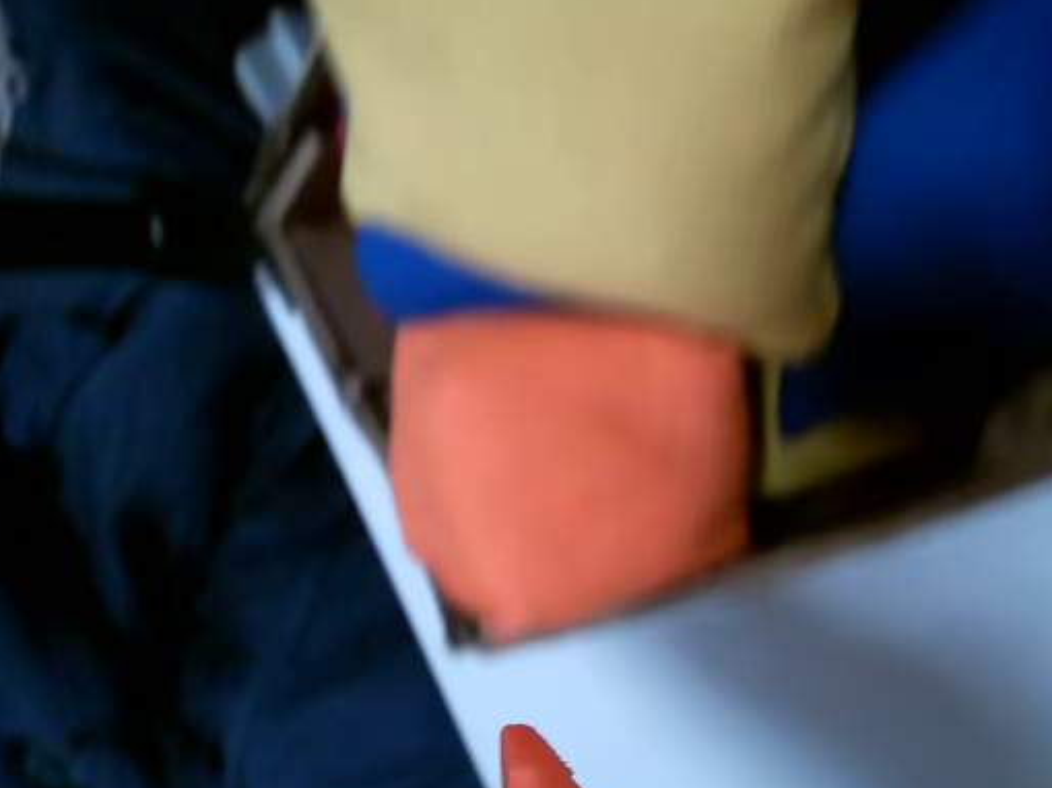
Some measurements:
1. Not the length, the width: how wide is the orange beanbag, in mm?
68 millimetres
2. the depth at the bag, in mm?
85 millimetres
